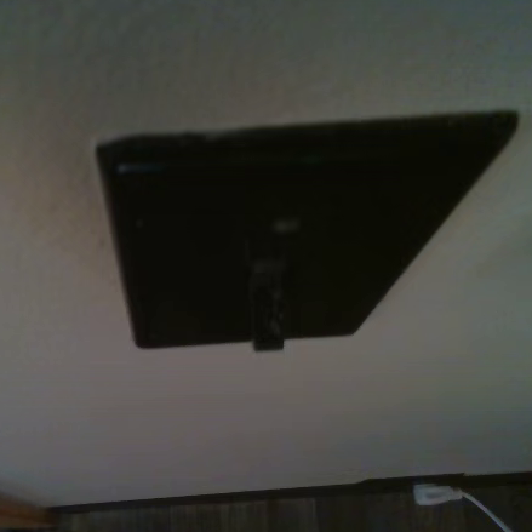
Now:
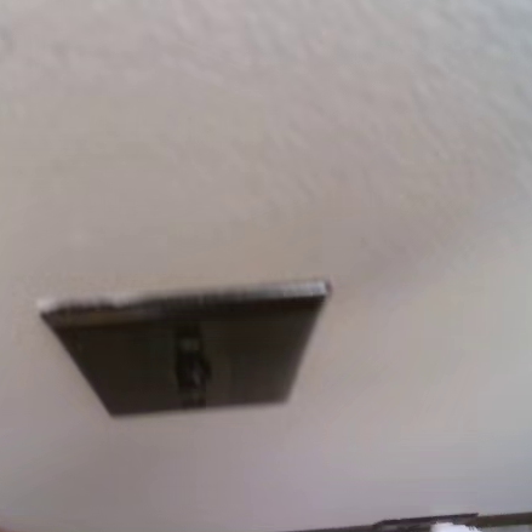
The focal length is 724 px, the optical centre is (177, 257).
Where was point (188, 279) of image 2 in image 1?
[317, 104]
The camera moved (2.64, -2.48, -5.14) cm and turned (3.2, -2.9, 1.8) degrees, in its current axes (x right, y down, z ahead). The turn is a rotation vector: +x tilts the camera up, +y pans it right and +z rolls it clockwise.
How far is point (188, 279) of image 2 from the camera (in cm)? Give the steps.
Same point in image 1: (317, 104)
Lens distortion: small
Without the rotation = (317, 104) rotated by (-3.2, 2.9, -1.8) degrees = (349, 139)
Disparity in x = 349 - 188 = 161 px
Pixels from centre = 349 - 177 = 172 px
Depth = (focal length * move right - pixels from centre * move ahead) / disparity = (724 * 2.64 - 172 * (-5.14)) / 161 = (1911.36 - (-884.08)) / 161 = 2795.44 / 161 = 17.4 cm
